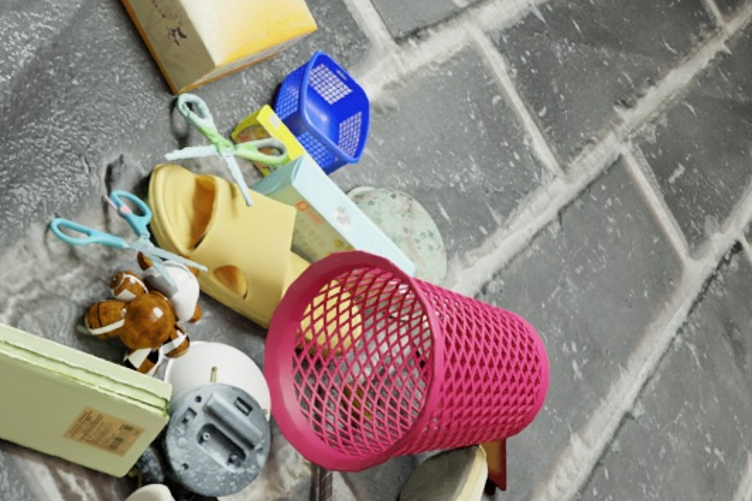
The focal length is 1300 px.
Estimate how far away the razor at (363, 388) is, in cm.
126.3
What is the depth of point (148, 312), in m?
1.029
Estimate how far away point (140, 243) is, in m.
1.051
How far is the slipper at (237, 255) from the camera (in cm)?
117.5
